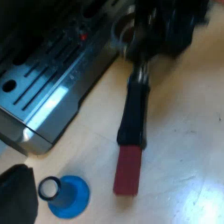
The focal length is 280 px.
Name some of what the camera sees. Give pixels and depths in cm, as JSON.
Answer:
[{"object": "metal holder", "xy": [132, 110], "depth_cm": 28.2}, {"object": "espresso machine", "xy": [44, 89], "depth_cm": 35.8}, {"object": "blue tamper", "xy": [65, 196], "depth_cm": 30.0}, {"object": "light wooden counter", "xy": [207, 121], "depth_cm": 35.8}]

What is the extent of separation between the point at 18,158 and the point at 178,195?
0.203m

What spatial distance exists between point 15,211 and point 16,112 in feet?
0.860

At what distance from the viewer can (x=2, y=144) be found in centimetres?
34.0

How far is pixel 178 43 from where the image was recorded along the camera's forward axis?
207mm

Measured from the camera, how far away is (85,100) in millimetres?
405

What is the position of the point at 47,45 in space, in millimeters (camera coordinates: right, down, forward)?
(-86, -89, 389)

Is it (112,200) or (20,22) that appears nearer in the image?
(112,200)

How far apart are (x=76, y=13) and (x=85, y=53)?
0.071m

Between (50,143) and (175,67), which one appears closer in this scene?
(50,143)

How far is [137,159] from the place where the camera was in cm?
27.0

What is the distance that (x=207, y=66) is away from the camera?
0.394 meters

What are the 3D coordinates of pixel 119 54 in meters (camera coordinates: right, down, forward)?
(0.011, -0.086, 0.427)

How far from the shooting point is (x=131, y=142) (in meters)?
0.272

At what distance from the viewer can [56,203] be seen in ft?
0.982

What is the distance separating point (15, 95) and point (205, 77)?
25.1 centimetres

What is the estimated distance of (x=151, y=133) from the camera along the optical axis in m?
0.365

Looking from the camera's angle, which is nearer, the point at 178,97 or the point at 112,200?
the point at 112,200
